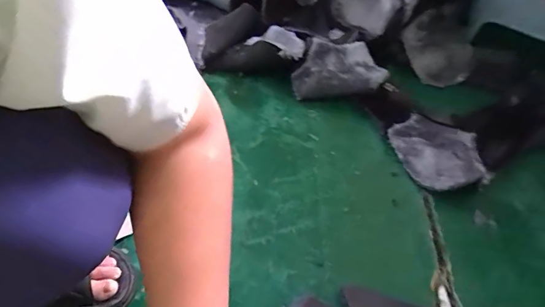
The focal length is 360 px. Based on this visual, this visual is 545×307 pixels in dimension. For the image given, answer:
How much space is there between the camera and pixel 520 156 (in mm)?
685

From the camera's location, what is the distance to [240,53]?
851 millimetres

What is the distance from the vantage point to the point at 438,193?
63.7cm

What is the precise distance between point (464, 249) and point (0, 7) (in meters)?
0.646

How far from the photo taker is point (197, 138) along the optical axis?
28.0cm

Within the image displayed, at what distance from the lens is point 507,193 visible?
607mm

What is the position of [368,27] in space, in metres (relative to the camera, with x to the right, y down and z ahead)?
(0.228, -0.298, 0.851)

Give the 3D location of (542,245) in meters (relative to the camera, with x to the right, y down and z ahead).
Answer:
(0.424, 0.145, 0.562)

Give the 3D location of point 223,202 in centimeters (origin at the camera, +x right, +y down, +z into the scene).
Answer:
(-4.2, 4.2, 30.3)

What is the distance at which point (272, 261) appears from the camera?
55.0 cm

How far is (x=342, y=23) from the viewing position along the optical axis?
0.857m

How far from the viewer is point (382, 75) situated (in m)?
0.737

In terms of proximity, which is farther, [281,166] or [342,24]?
[342,24]

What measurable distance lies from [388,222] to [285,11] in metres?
0.592

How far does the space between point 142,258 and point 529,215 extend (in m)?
0.605

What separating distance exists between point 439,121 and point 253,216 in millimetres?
409

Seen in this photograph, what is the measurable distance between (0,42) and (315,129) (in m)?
0.617

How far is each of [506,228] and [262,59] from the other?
56.7 cm

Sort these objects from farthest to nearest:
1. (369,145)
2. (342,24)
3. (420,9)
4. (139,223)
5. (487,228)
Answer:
(342,24) > (420,9) > (369,145) > (487,228) > (139,223)

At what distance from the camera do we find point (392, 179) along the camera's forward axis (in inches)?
25.51

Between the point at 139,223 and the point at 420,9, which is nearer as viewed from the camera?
the point at 139,223

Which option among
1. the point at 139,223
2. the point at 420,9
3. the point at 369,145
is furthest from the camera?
the point at 420,9

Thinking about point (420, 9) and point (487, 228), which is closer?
point (487, 228)
